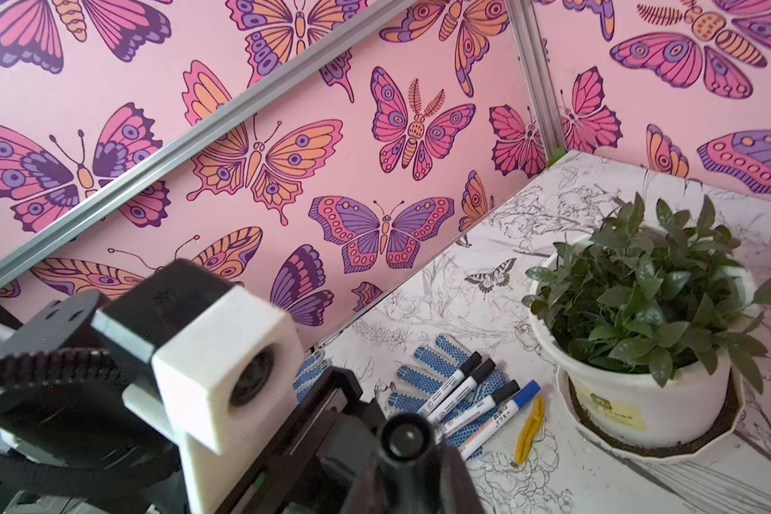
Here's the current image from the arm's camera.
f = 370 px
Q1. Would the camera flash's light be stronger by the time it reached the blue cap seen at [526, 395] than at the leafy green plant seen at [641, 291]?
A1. No

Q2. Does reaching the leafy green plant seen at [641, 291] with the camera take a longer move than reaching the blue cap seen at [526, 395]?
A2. No

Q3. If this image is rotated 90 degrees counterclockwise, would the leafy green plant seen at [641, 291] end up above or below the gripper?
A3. Above

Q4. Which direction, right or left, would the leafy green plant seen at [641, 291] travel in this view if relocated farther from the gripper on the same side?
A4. Right

